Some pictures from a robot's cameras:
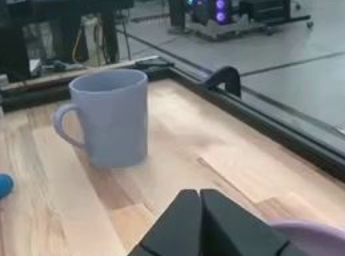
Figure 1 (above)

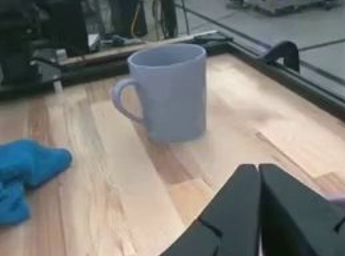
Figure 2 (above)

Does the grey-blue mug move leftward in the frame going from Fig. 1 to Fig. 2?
no

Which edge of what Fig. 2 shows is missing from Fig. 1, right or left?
left

